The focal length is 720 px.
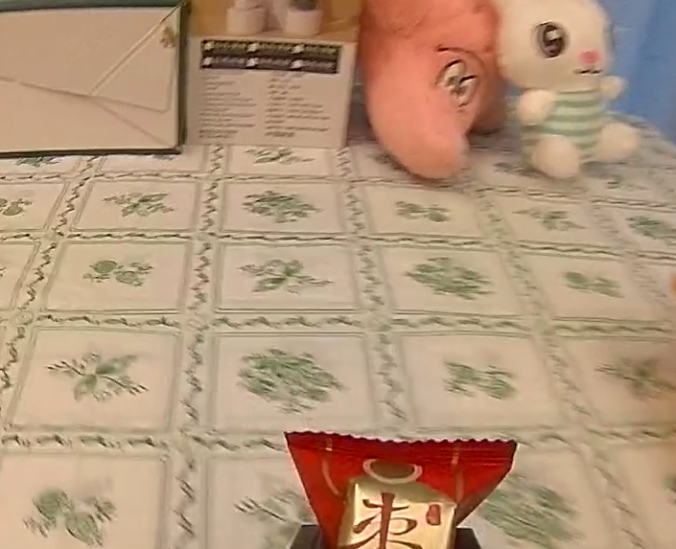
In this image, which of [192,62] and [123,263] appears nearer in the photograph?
[123,263]

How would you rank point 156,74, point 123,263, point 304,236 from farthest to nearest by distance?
1. point 156,74
2. point 304,236
3. point 123,263

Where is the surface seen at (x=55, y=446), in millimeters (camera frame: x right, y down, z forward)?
(-135, 78, 314)

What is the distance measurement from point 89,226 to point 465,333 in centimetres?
25.8

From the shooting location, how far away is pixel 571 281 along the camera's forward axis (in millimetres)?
466

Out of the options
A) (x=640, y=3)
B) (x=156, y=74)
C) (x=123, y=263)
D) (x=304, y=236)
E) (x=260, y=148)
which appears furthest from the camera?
(x=640, y=3)

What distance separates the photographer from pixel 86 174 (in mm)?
531

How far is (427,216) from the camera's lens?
522 millimetres

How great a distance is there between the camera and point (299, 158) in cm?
58.3

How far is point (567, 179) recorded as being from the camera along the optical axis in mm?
615

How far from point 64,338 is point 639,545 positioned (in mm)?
316

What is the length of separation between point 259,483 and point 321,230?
0.717 feet

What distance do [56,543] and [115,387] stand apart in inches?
3.81

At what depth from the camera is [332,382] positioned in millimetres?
369

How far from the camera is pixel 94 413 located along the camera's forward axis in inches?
13.15

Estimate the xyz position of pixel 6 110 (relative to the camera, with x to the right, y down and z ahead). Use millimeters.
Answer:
(-267, -138, 526)

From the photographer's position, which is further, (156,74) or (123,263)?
(156,74)

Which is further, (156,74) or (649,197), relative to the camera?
(649,197)

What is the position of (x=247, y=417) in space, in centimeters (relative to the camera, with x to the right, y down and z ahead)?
(-4.5, 6.9, 34.4)

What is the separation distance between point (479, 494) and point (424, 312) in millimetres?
280

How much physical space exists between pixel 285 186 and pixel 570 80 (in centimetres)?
25.3

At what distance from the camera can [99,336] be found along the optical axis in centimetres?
37.9

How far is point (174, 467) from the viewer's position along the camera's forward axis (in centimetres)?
31.3
